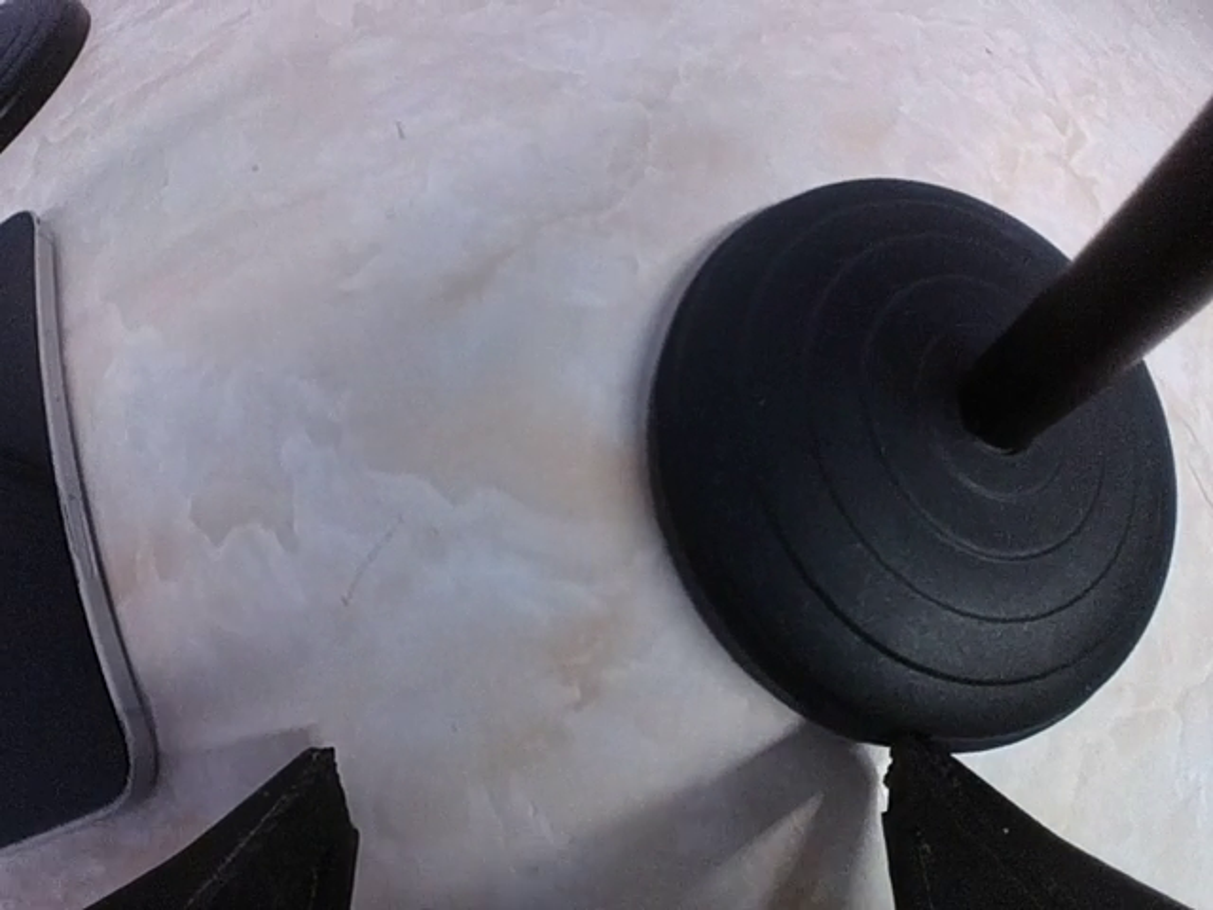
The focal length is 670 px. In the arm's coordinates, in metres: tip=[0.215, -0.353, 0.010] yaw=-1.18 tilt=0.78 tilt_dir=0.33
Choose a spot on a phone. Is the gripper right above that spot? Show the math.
Phone: pixel (78, 747)
Spot straight below the gripper: (614, 781)
Gap right in the image ≈ -0.098 m
Gap up in the image ≈ -0.003 m
Image right, in the arm's axes = (cos(yaw), sin(yaw)) = (cos(-1.18), sin(-1.18)) = (0.381, -0.925)
Image up, in the arm's axes = (-sin(yaw), cos(yaw)) = (0.925, 0.381)
Move = gap right * image right + gap up * image up = -0.098 * (0.381, -0.925) + (-0.003) * (0.925, 0.381) = (-0.040, 0.090) m
New position = tip + move = (0.215, -0.353) + (-0.040, 0.090) = (0.175, -0.263) m
Distance to move = sqrt((-0.040)^2 + 0.090^2) = 0.098 m
Lined up (within 0.02 m)? 0.098 >= 0.02, so no
